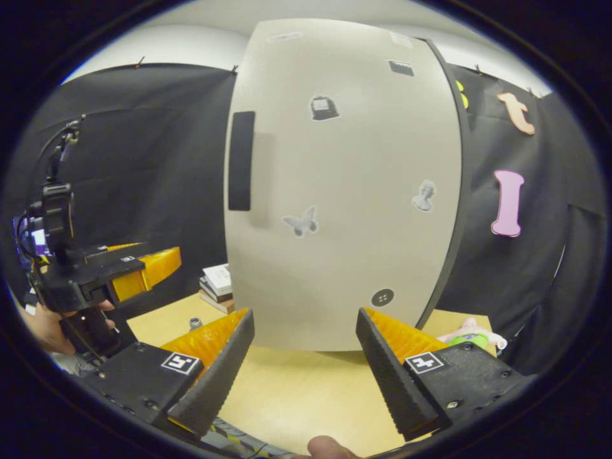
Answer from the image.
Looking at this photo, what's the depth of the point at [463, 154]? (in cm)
23.8 centimeters
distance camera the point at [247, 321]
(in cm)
13.3 centimeters
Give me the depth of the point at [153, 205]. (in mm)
772 millimeters
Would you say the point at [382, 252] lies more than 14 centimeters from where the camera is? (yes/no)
Yes
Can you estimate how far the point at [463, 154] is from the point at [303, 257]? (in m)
0.320 meters
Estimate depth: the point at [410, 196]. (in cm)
25.8 centimeters
